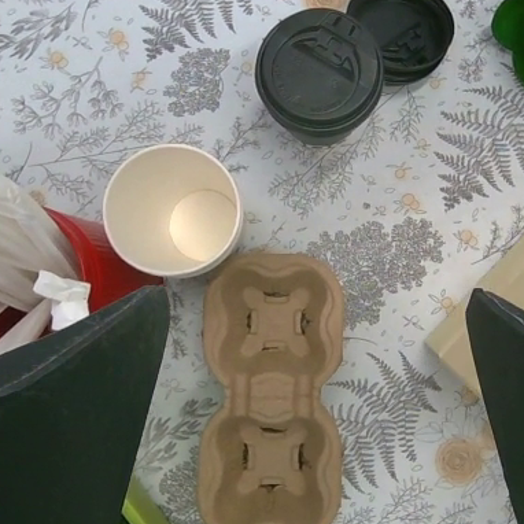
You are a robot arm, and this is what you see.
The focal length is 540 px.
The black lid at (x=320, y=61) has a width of 86 millimetres.
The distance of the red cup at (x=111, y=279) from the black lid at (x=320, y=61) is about 201 millimetres.
